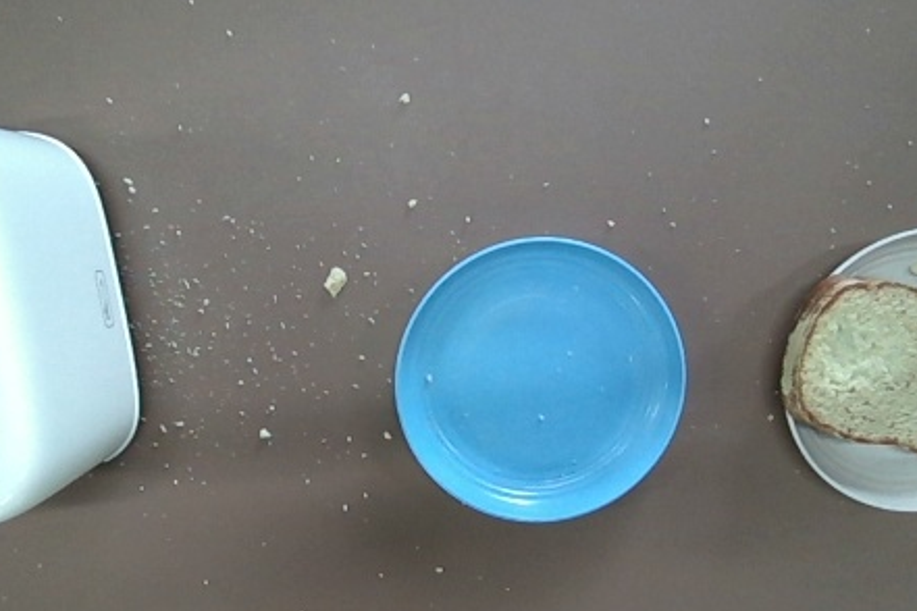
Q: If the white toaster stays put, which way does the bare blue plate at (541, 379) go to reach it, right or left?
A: left
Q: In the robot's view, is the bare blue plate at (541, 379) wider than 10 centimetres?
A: Yes
